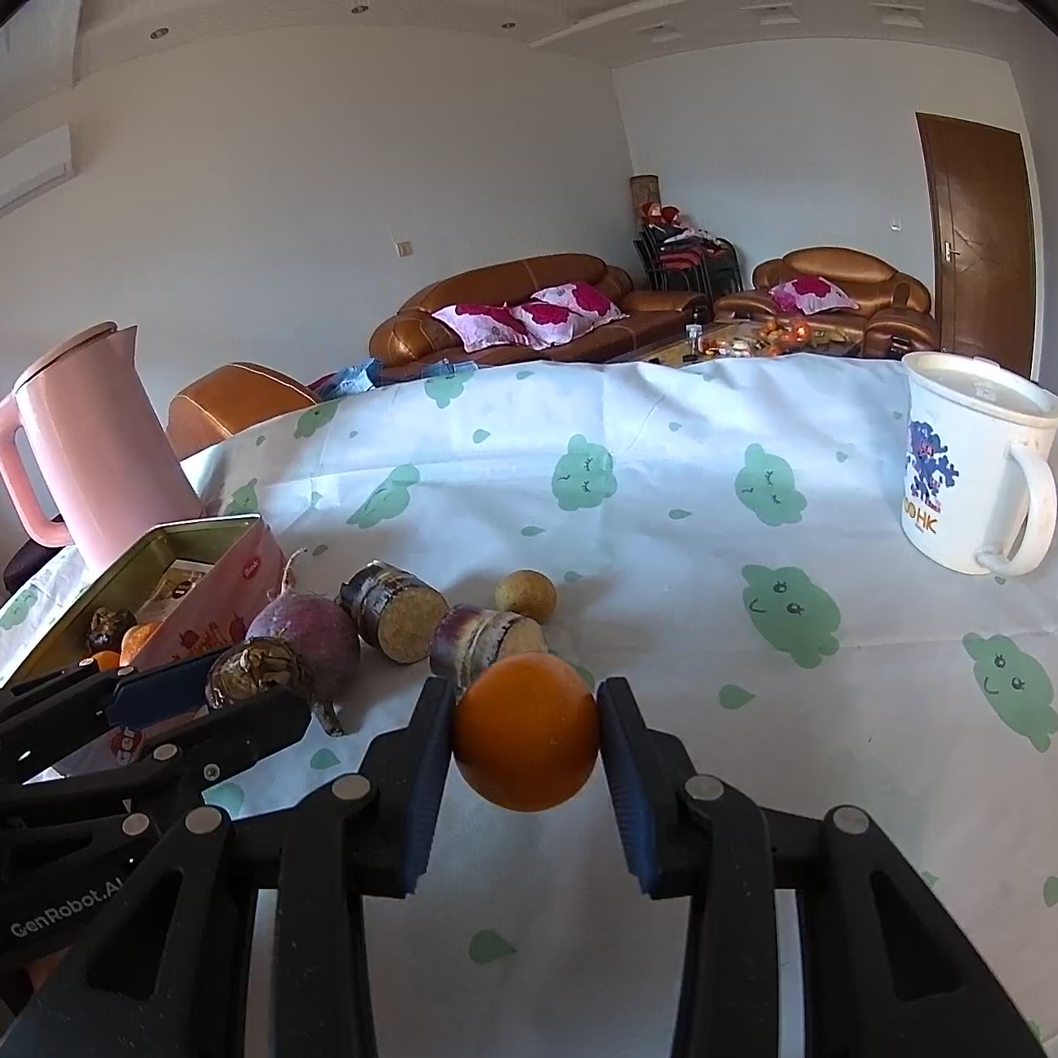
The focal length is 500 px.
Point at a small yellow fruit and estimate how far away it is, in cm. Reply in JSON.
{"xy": [527, 591], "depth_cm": 21.9}
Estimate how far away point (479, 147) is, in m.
2.48
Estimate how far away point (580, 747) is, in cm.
10.5
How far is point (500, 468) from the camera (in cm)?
35.1
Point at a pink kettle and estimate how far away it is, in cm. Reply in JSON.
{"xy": [123, 462], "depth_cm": 32.3}
